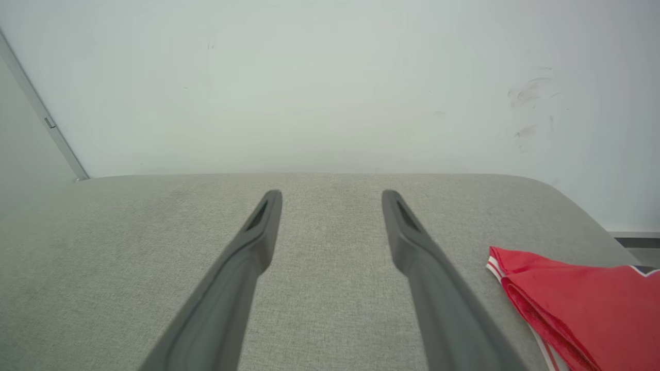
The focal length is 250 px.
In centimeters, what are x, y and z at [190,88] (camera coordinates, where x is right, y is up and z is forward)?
(-37.3, 25.4, 66.9)

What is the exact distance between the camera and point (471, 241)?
317mm

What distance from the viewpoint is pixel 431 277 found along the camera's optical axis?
0.219 ft

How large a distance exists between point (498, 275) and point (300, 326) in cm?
21.3

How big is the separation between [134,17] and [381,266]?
2.631 ft

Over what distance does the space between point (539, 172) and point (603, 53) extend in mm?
285

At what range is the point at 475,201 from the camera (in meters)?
0.394

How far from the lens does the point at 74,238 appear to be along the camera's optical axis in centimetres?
37.6

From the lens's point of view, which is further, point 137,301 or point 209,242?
point 209,242

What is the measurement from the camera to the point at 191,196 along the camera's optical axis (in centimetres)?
46.5

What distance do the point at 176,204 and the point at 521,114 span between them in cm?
75.4

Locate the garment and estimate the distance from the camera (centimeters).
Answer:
(577, 296), 22.0 centimeters

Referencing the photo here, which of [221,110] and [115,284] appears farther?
[221,110]

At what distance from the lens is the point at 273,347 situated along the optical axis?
22.7 cm

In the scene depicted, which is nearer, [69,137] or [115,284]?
[115,284]

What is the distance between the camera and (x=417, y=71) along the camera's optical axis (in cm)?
56.3

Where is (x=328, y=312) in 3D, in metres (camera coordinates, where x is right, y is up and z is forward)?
(-0.001, -0.130, 0.249)

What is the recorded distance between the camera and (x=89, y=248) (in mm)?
353
